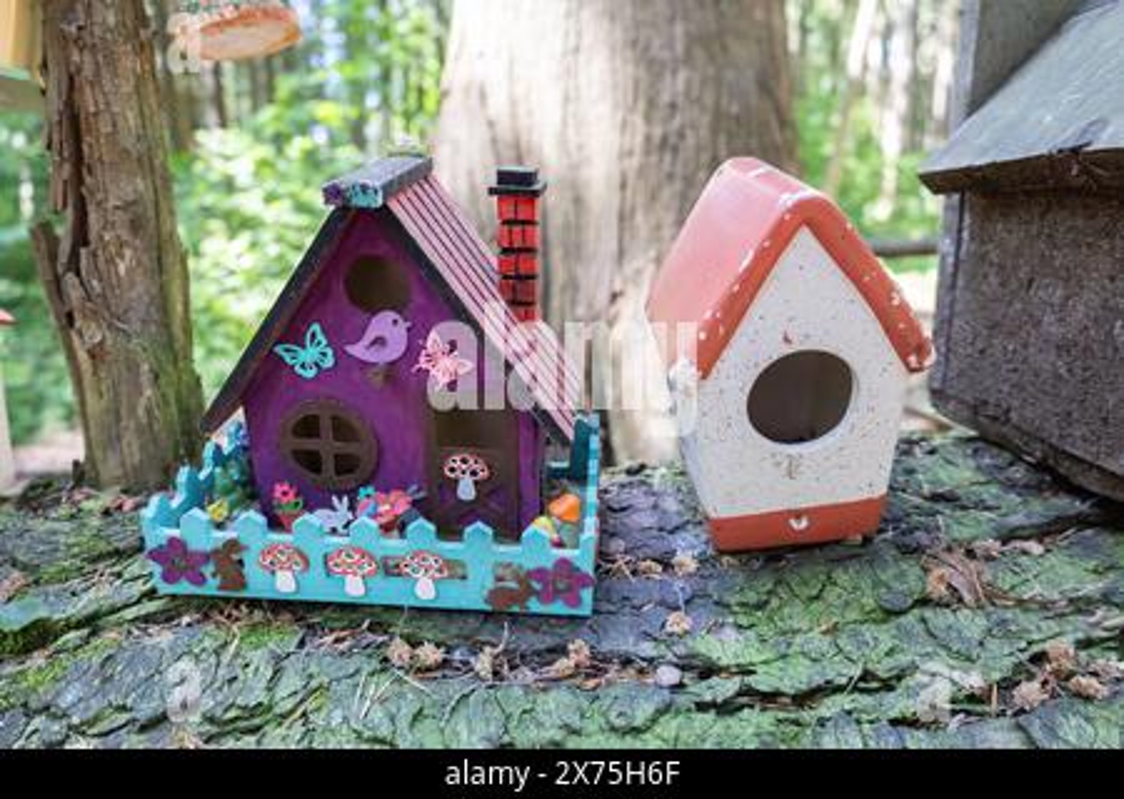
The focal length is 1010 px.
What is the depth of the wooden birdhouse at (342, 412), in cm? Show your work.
Endpoints: (399, 153), (399, 607)
Real size ≈ 17.0 cm
Size in pixels = 607 − 153 = 454 px
Depth = focal length × real size / size in pixels = 1010 × 17.0 / 454 = 37.8 cm
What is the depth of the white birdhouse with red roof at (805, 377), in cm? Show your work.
Endpoints: (758, 159), (758, 548)
Real size ≈ 14.9 cm
Size in pixels = 548 − 159 = 389 px
Depth = focal length × real size / size in pixels = 1010 × 14.9 / 389 = 38.7 cm
